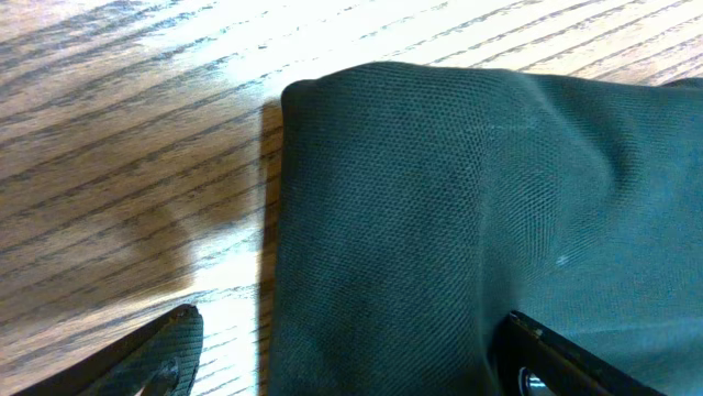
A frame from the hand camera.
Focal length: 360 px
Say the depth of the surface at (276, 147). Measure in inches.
4.2 inches
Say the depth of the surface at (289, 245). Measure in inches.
3.3 inches
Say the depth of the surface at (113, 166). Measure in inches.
3.7 inches
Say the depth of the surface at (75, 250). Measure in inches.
3.8 inches
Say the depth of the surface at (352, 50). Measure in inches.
4.2 inches
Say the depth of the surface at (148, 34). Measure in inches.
3.5 inches
